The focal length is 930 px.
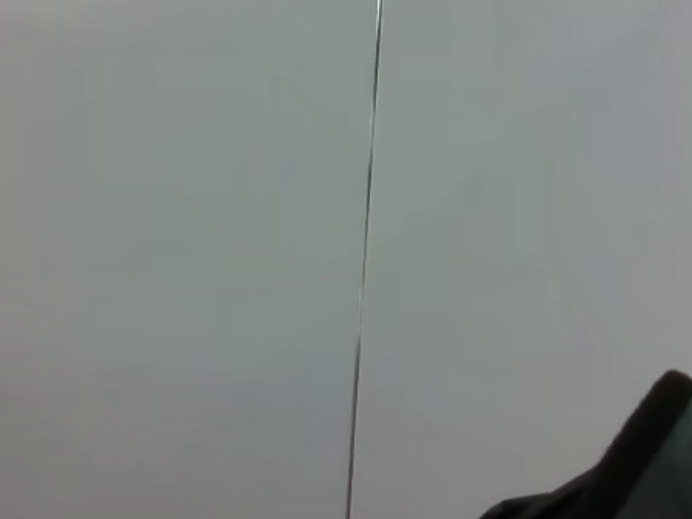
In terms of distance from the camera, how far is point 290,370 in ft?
2.224

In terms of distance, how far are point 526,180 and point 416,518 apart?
0.895 ft

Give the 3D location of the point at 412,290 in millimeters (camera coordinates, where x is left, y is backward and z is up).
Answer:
(-50, -706, -23)

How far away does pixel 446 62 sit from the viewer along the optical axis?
2.483ft

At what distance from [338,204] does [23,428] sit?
10.76 inches

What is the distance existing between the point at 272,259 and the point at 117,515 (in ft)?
0.676

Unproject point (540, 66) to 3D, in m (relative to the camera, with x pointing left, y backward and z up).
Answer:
(-0.160, -0.766, 0.159)

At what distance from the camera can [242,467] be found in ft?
2.152

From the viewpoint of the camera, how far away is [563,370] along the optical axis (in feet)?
2.311

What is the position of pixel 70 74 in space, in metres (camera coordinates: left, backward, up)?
(0.209, -0.713, 0.141)

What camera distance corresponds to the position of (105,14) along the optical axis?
0.729 m

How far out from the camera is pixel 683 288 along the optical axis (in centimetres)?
73.3

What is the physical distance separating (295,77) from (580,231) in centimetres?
25.6

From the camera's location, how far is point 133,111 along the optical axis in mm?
712

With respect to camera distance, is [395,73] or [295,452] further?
[395,73]

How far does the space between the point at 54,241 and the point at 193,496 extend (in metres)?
0.207

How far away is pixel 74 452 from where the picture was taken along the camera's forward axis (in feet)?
2.109

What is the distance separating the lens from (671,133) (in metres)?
0.766

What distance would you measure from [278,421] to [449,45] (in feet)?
1.093
